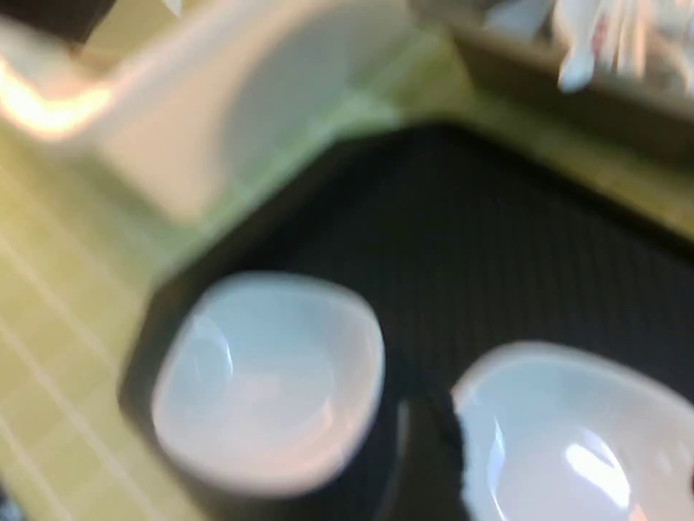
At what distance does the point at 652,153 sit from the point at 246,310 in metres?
0.268

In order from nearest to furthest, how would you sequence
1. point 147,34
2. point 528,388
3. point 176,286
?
point 528,388
point 176,286
point 147,34

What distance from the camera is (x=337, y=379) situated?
0.368 metres

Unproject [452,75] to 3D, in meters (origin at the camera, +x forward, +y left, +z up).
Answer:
(0.486, -0.077, 0.135)

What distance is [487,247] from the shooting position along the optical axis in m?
0.403

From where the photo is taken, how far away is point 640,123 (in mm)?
394

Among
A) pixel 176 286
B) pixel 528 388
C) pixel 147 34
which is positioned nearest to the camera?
pixel 528 388

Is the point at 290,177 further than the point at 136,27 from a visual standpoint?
No

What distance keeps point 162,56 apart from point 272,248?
0.137 meters

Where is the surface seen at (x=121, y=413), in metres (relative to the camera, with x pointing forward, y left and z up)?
(0.404, 0.140, -0.095)

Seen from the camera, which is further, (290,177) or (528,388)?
(290,177)

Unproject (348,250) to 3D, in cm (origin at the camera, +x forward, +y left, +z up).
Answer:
(42.5, -0.1, 0.6)

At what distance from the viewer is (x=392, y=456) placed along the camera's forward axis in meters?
0.353

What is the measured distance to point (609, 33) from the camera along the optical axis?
1.262 feet

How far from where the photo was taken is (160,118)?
0.419 m

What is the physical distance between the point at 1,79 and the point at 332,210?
0.215 metres

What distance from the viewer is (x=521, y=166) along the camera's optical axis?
427mm

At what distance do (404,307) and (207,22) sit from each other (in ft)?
0.673

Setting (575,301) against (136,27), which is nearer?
(575,301)

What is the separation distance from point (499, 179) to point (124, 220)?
271mm

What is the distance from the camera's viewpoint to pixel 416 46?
1.668 ft

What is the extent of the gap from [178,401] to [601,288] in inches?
9.79

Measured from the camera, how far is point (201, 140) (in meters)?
0.457
